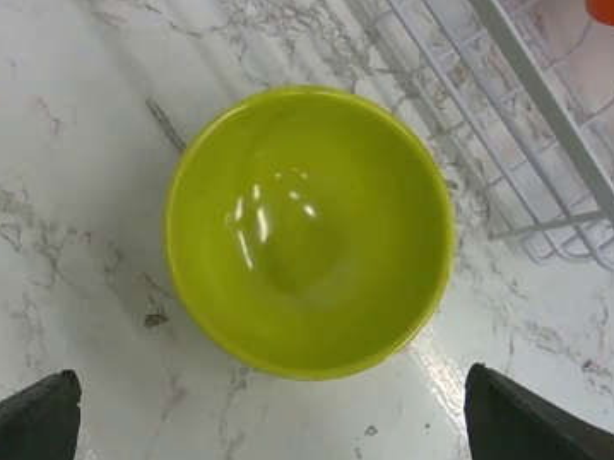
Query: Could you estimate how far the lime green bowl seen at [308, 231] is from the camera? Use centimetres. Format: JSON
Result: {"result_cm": 29.8}
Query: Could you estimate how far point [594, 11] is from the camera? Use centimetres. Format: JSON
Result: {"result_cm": 29.5}
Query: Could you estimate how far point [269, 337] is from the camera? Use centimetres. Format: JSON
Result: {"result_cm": 26.3}
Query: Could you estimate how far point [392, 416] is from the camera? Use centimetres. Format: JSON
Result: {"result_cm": 30.5}
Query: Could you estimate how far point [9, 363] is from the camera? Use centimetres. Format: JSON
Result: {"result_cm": 27.8}
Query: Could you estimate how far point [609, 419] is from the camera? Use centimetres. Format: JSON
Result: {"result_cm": 32.4}
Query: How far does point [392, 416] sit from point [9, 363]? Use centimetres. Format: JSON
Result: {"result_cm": 17.2}
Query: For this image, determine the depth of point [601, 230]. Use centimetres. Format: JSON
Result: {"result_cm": 34.0}
